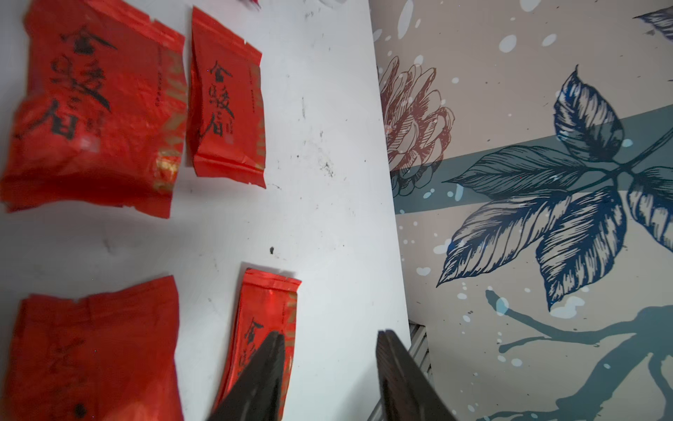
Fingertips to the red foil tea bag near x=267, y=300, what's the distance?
Approx. 0.104 m.
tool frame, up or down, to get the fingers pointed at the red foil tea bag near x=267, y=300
Down.
